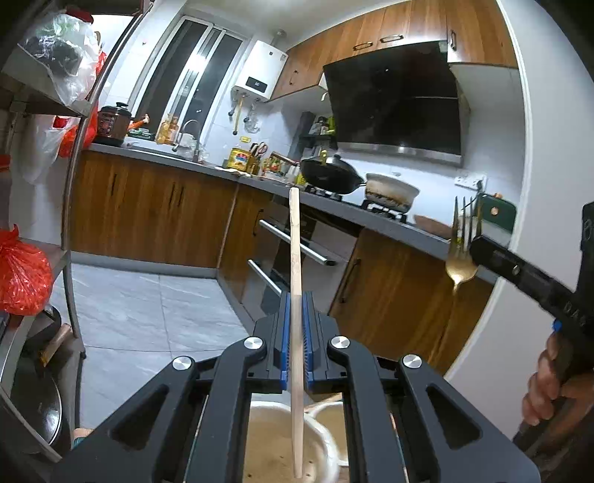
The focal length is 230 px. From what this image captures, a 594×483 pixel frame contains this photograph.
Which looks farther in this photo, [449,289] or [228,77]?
[228,77]

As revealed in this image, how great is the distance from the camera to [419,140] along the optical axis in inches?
37.72

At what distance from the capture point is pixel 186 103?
5.171ft

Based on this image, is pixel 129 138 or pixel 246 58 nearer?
pixel 129 138

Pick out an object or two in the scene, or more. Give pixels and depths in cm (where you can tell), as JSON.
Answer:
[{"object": "upright chopstick", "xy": [294, 260]}, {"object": "cup", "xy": [327, 438], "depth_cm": 11.0}, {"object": "kitchen counter", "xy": [375, 219], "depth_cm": 59.8}]

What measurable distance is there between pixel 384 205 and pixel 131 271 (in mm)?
1532

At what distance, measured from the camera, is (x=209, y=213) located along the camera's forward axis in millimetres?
1431

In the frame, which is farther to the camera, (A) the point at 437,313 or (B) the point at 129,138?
(B) the point at 129,138

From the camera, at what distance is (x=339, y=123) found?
135.6cm

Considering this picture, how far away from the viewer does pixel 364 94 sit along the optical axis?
3.496 feet

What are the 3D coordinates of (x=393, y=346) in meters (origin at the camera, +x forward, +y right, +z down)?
(0.520, 0.262, 0.270)

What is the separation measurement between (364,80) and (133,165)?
1.422 meters

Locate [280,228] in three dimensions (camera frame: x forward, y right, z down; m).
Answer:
(1.006, -0.058, -0.068)

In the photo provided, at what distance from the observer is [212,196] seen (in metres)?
1.402

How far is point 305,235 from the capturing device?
87.0cm

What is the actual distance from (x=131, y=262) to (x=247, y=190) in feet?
2.993

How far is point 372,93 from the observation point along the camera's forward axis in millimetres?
1021

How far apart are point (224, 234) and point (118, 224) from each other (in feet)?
2.461
